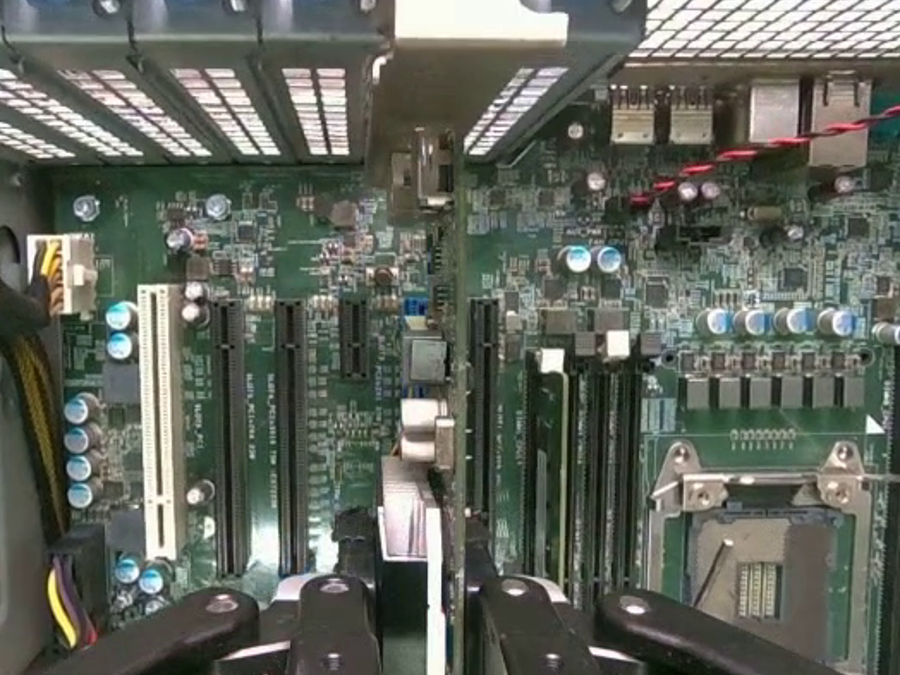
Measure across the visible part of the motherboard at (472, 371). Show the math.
Physical span ≈ 27.5 cm
Edge pixels: (62, 341), (896, 404)
Apparent span = √((896 − 62)² + (404 − 341)²) = 836 px
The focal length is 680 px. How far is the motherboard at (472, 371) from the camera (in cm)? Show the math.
Distance = focal length × physical span / apparent span = 680 × 27.5 / 836 = 22.4 cm
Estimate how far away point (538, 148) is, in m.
0.215
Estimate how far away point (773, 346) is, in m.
0.221
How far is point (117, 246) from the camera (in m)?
0.214
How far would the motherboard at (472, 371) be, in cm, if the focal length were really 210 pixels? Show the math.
Distance = focal length × physical span / apparent span = 210 × 27.5 / 836 = 6.9 cm
